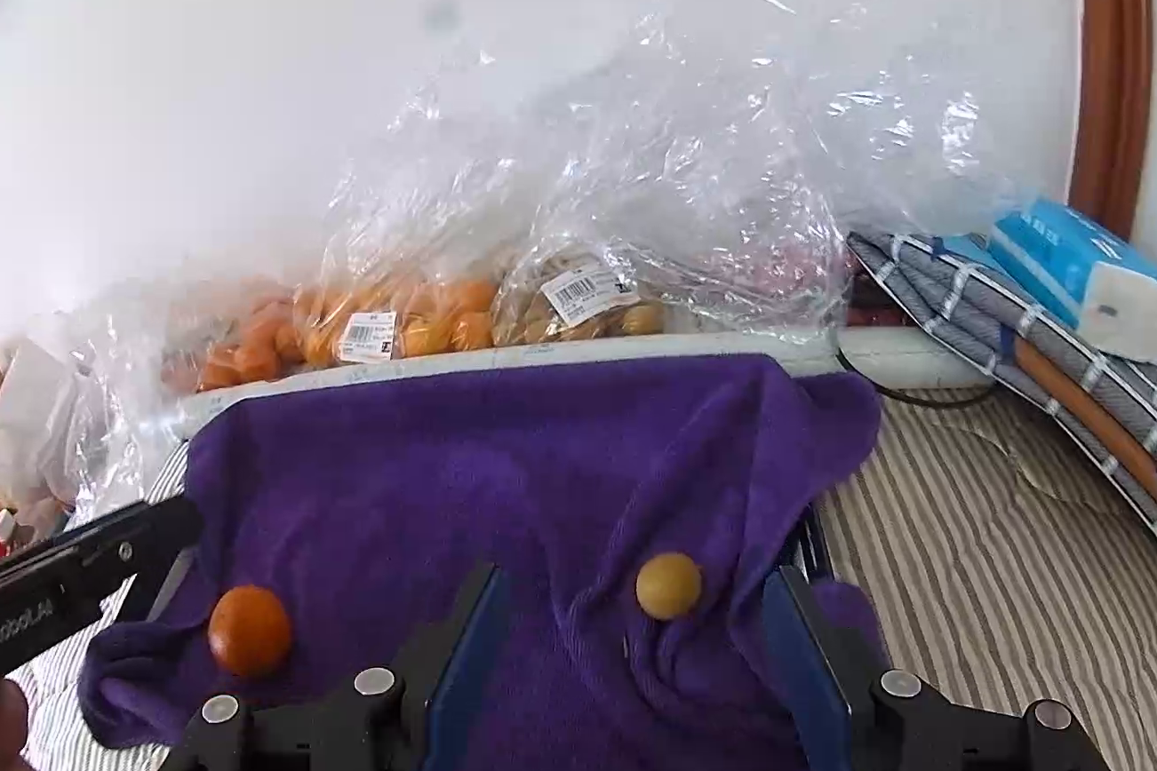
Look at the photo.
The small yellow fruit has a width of 25 millimeters.
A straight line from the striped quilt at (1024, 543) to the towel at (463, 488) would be 270 millimeters long.
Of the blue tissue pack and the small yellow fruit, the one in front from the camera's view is the small yellow fruit.
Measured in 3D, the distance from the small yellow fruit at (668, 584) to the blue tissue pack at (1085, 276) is 288 millimeters.
